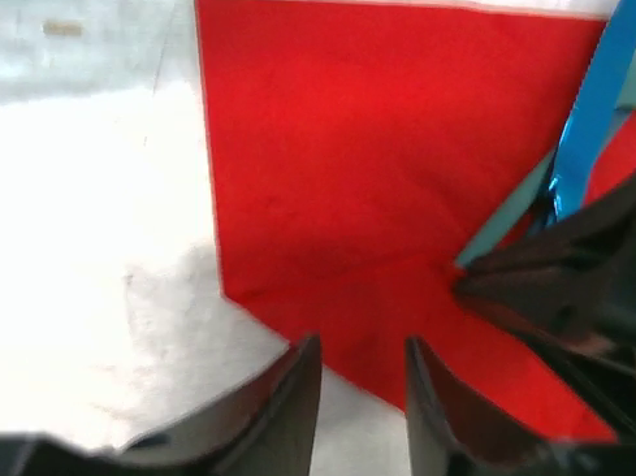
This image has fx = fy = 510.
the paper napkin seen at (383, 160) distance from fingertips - 71 millimetres
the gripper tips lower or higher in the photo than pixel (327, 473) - higher
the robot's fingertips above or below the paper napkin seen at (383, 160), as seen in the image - below
